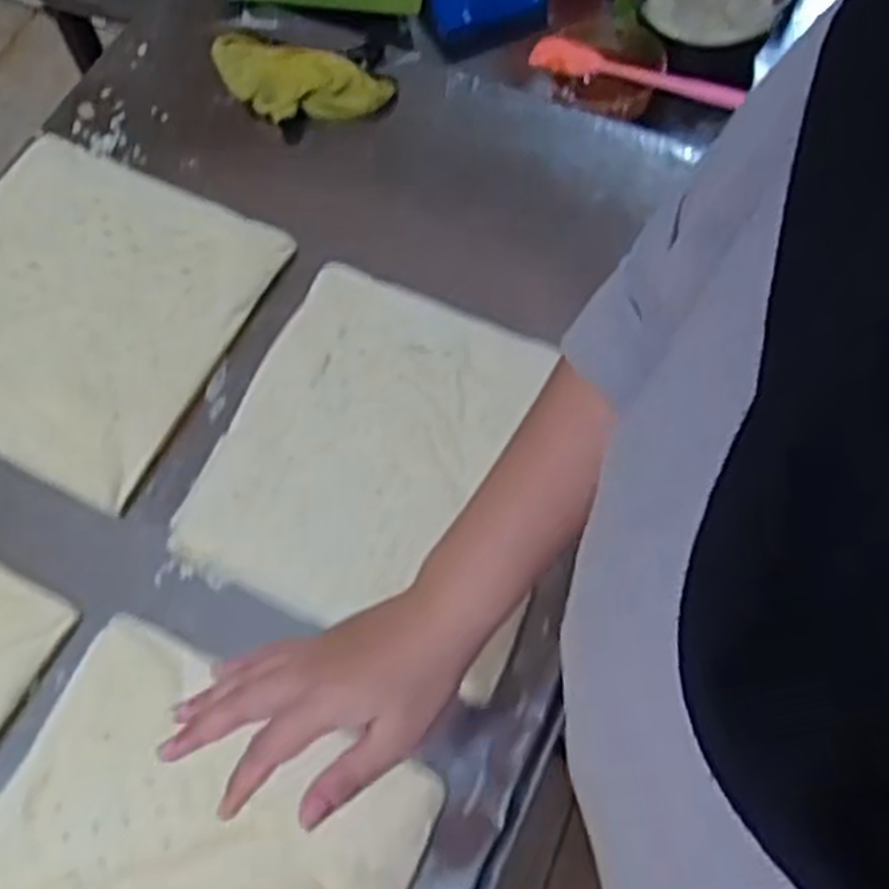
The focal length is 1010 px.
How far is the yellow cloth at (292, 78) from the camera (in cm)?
88.6
